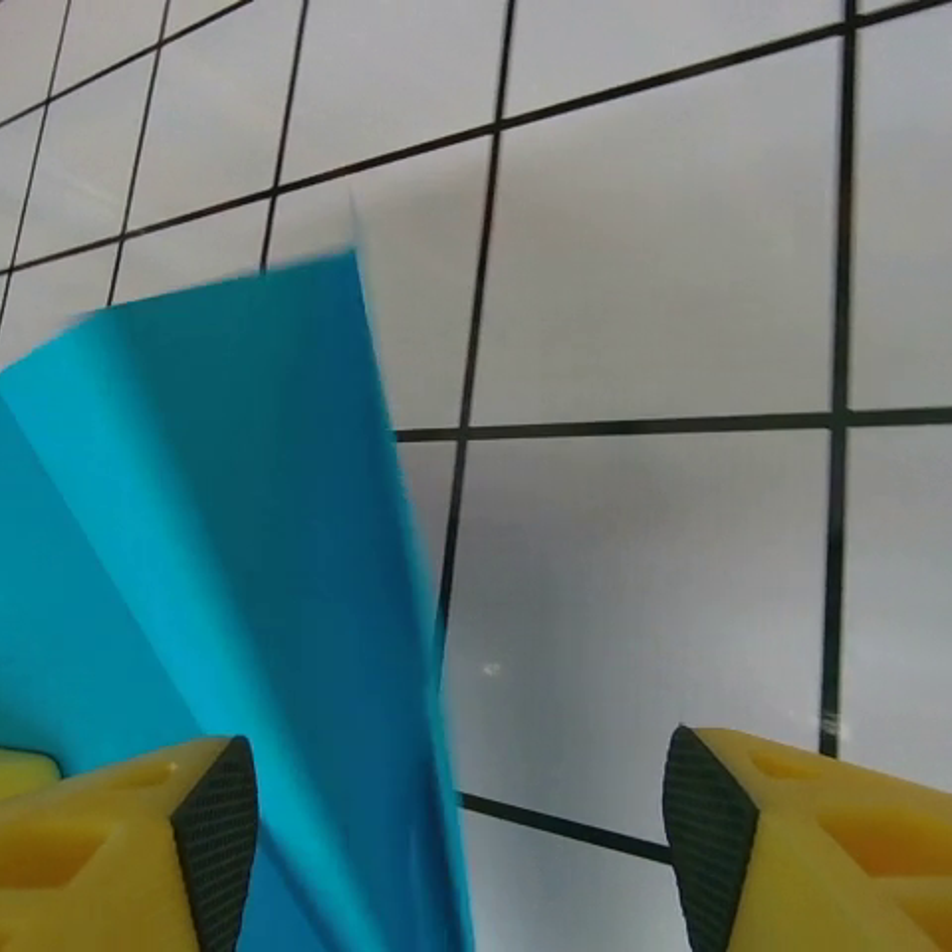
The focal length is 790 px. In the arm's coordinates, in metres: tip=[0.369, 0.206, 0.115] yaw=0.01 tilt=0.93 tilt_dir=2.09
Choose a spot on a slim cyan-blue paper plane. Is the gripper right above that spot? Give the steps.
Slim cyan-blue paper plane: pixel (80, 635)
Spot straight below the gripper: (712, 750)
Offset right in the picture: about -0.084 m
Offset up in the picture: about 0.023 m
Picture right, in the arm's axes = (cos(yaw), sin(yaw)) = (cos(0.01), sin(0.01)) = (1.000, 0.010)
Picture up, in the arm's axes = (-sin(yaw), cos(yaw)) = (-0.010, 1.000)
Move = offset right * picture right + offset up * picture up = -0.084 * (1.000, 0.010) + 0.023 * (-0.010, 1.000) = (-0.084, 0.022) m
Goal = tip + move = (0.369, 0.206) + (-0.084, 0.022) = (0.285, 0.228) m
Distance to move = sqrt((-0.084)^2 + 0.022^2) = 0.087 m
Lined up (within 0.02 m)? 0.087 >= 0.02, so no
